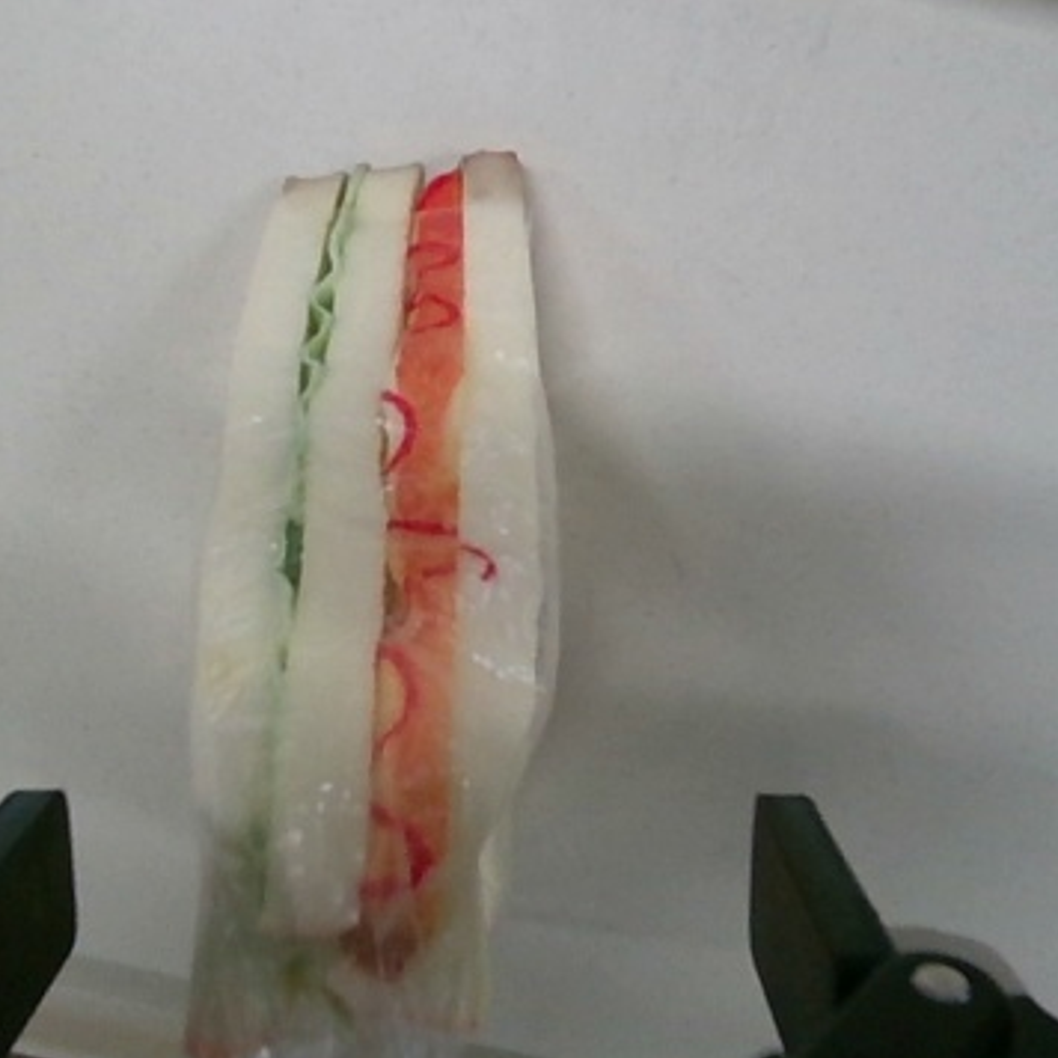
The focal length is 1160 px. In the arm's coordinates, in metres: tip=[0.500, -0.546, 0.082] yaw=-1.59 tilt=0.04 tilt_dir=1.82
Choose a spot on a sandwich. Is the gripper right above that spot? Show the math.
Sandwich: pixel (378, 604)
Spot straight below the gripper: (421, 809)
Offset right in the image ≈ -0.006 m
Offset up in the image ≈ 0.029 m
Image right, in the arm's axes = (cos(yaw), sin(yaw)) = (cos(-1.59), sin(-1.59)) = (-0.019, -1.000)
Image up, in the arm's axes = (-sin(yaw), cos(yaw)) = (1.000, -0.019)
Move = offset right · image right + offset up · image up = -0.006 · (-0.019, -1.000) + 0.029 · (1.000, -0.019) = (0.029, 0.005) m
Target = tip + move = (0.500, -0.546) + (0.029, 0.005) = (0.529, -0.541) m
Length of the move = √(0.029² + 0.005²) = 0.029 m
Lined up (within 0.02 m)? 0.029 ≥ 0.02, so no
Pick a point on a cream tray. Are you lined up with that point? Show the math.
Cream tray: pixel (979, 307)
Spot straight below the gripper: (421, 809)
Offset right in the image ≈ 0.103 m
Offset up in the image ≈ 0.066 m
Image right, in the arm's axes = (cos(yaw), sin(yaw)) = (cos(-1.59), sin(-1.59)) = (-0.019, -1.000)
Image up, in the arm's axes = (-sin(yaw), cos(yaw)) = (1.000, -0.019)
Move = offset right · image right + offset up · image up = 0.103 · (-0.019, -1.000) + 0.066 · (1.000, -0.019) = (0.064, -0.104) m
Target = tip + move = (0.500, -0.546) + (0.064, -0.104) = (0.564, -0.650) m
Length of the move = √(0.064² + (-0.104)²) = 0.122 m
Lined up (within 0.02 m)? 0.122 ≥ 0.02, so no
